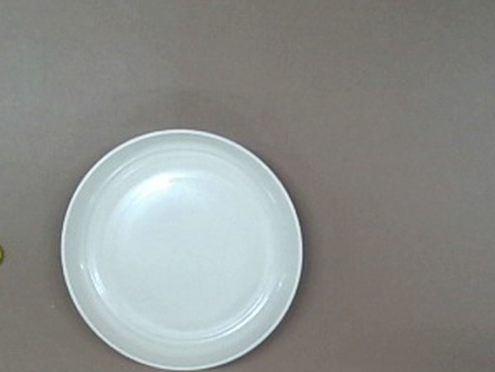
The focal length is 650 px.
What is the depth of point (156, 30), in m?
0.528
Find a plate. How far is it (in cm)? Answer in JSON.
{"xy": [181, 236], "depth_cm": 54.4}
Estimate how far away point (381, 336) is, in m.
0.553
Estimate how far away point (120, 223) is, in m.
0.544
